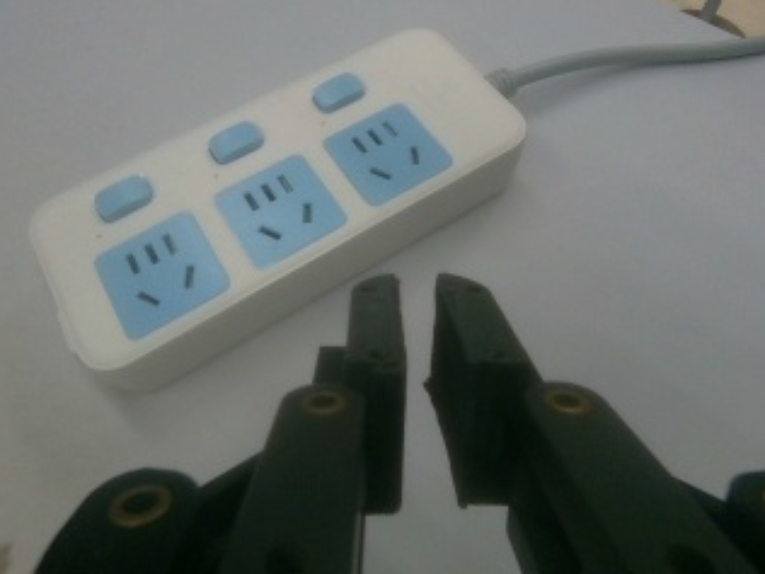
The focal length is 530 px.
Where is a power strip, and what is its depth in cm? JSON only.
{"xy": [204, 238], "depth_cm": 16.9}
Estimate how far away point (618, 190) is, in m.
0.210
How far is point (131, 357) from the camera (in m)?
0.154
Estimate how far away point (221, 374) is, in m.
0.181
